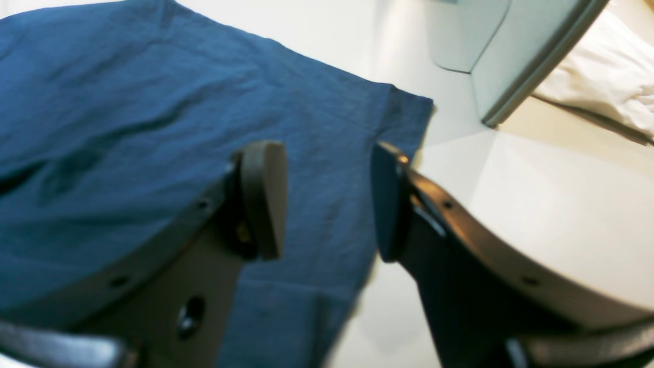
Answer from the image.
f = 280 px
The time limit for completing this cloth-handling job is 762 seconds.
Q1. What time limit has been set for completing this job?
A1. The time limit for this job is 762 seconds.

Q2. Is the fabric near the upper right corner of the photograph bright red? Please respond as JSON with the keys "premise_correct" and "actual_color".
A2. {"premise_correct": false, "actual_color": "white"}

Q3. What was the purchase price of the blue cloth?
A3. The purchase price of the blue cloth cannot be determined from the photograph.

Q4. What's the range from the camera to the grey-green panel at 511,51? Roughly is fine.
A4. 13 in

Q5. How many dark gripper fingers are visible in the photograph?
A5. Two gripper fingers

